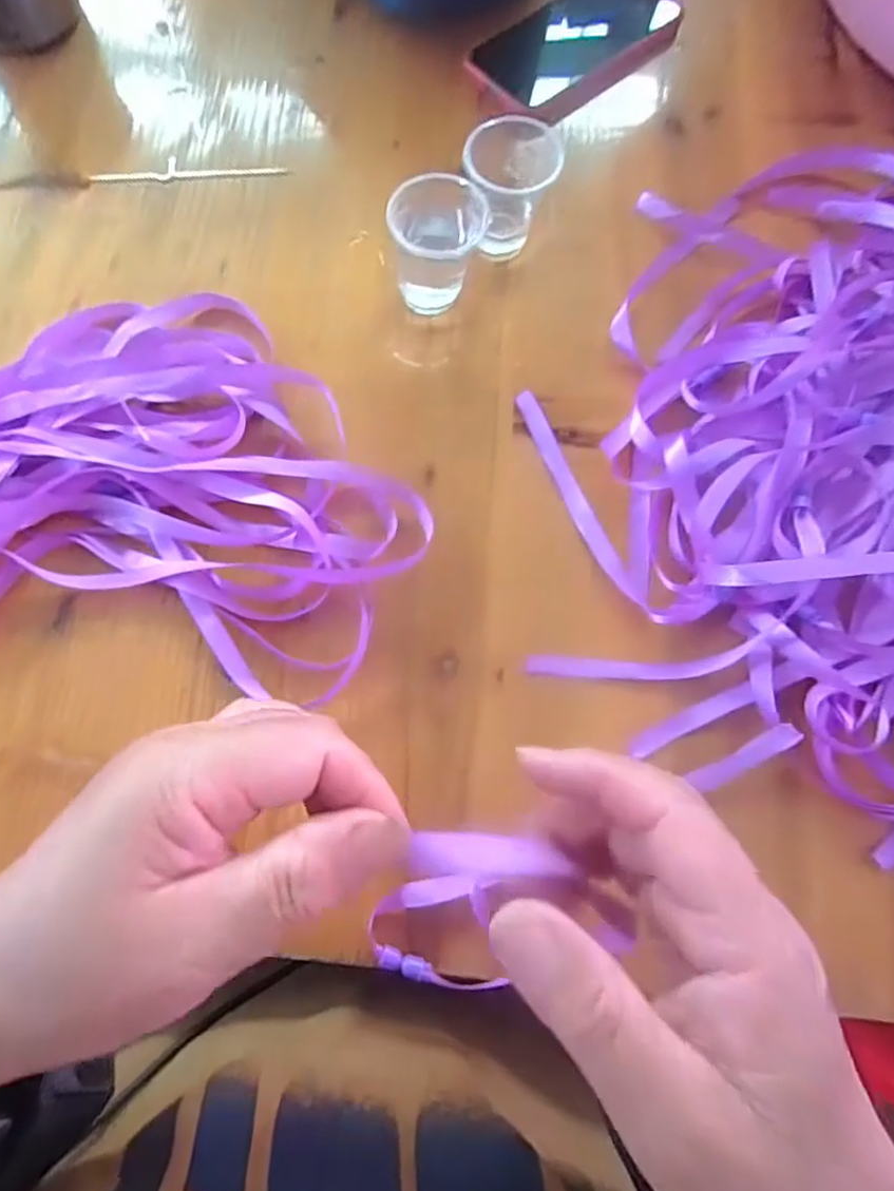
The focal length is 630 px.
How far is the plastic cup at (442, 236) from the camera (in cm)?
34.1
